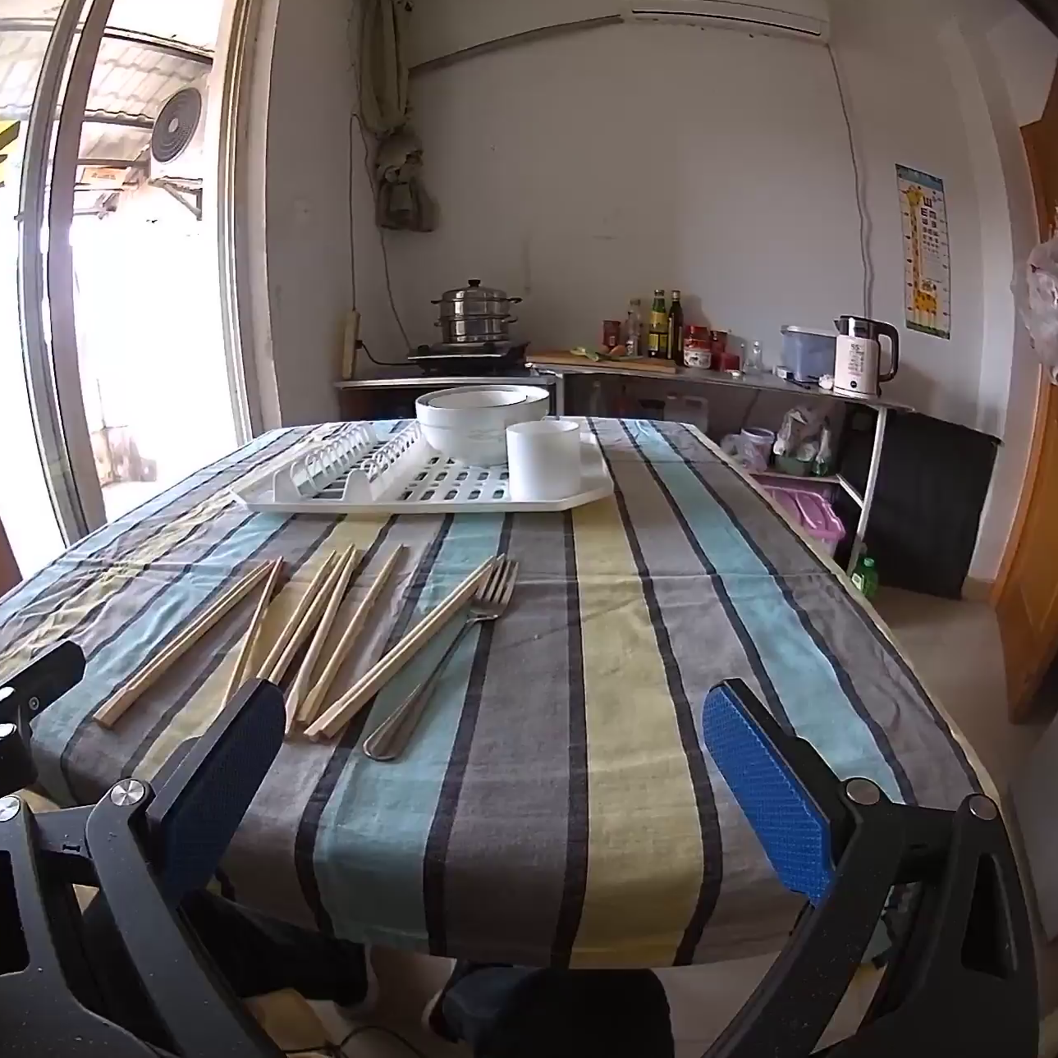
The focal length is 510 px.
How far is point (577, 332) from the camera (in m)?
1.725
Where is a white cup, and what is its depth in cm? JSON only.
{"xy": [541, 448], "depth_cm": 42.6}
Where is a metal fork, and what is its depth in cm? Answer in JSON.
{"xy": [491, 600], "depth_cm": 31.5}
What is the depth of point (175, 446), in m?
2.591
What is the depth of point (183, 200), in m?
1.828
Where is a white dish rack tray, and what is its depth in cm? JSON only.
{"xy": [299, 485], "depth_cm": 50.1}
